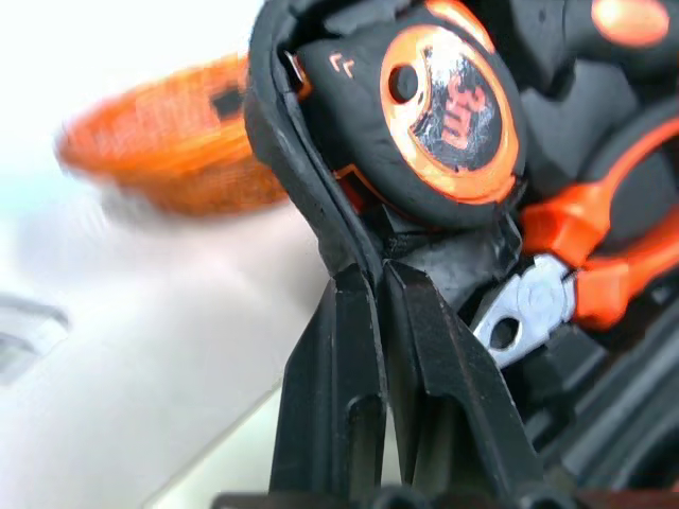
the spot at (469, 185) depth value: 4.0 inches
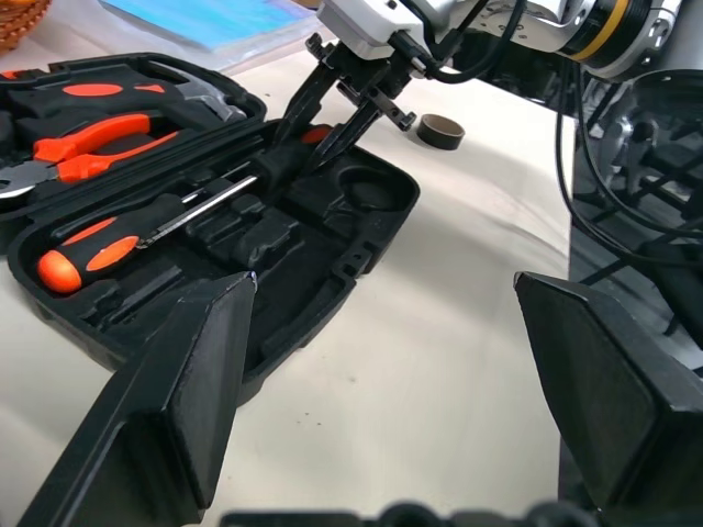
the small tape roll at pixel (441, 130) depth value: 19.0 inches
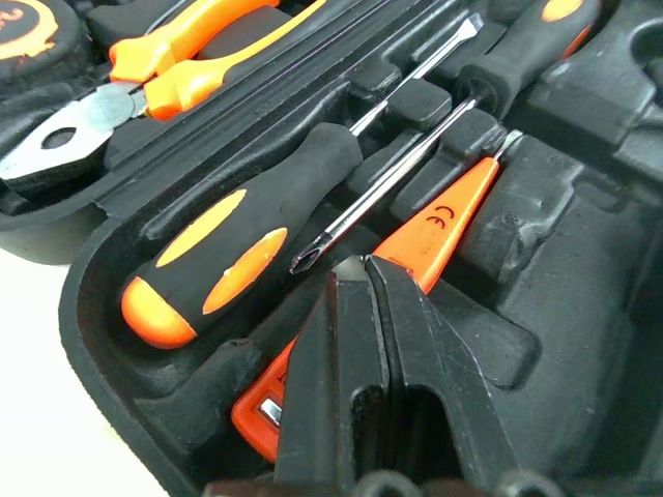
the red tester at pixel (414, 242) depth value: 4.1 inches
